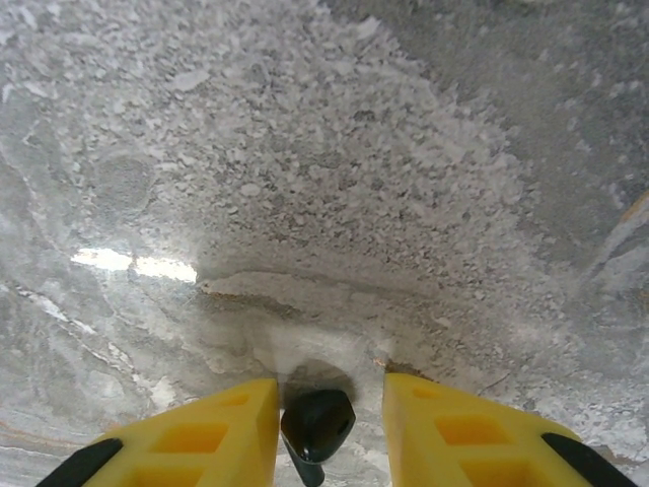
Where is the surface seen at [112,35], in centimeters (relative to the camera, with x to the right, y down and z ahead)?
(-3.4, -3.3, 6.2)

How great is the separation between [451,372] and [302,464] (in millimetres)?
42

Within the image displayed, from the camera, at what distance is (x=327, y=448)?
9.0cm

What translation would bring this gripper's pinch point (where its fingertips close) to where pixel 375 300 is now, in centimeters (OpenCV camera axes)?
(0.9, -2.4, -1.1)

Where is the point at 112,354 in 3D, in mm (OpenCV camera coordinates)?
(-49, 25, 90)

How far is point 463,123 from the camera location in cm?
6.7

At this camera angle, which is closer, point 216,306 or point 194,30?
point 194,30

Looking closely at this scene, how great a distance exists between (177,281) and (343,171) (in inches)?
1.61

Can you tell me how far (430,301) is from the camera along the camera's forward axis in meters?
0.082

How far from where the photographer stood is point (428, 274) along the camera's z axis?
0.260ft

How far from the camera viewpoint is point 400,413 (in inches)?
2.93

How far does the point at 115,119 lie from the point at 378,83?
0.045 m

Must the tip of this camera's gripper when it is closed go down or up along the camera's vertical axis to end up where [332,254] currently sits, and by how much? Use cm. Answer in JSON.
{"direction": "up", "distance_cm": 3.3}

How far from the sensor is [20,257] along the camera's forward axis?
80mm

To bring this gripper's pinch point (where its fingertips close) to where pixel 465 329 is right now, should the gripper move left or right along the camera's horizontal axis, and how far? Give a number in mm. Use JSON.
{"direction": "right", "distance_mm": 29}

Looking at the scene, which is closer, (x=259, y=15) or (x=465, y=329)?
(x=259, y=15)

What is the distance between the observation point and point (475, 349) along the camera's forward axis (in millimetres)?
87

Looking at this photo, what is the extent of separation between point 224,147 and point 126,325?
0.047 m

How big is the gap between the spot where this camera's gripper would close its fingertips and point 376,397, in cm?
1.1

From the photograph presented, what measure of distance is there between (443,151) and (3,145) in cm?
7.8

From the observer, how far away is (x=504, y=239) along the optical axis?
0.249 ft

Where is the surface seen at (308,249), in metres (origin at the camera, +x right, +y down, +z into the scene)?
(-0.003, 0.001, 0.078)

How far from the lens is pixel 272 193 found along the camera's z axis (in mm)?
73

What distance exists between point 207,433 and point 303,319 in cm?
2.8
